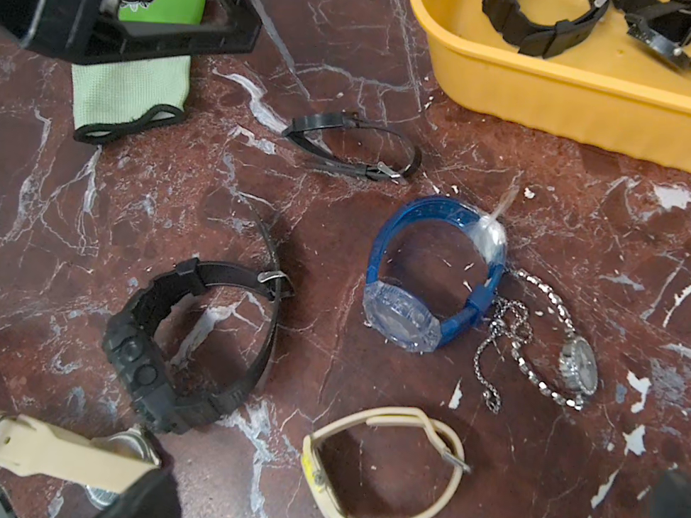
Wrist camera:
### Approach-axis distance from fingertips to the blue watch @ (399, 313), please. (in inches)
4.5 in

